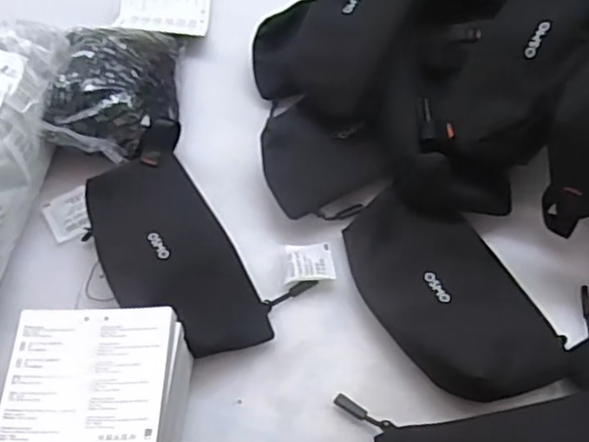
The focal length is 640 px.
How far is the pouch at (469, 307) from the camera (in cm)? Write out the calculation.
Endpoints: (369, 202), (524, 393)
Real span ≈ 17.7 cm
Span in the image = sqrt((524 - 369)^2 + (393 - 202)^2) = 246 px
Depth = focal length * real span / span in the image = 640 * 17.7 / 246 = 46.0 cm
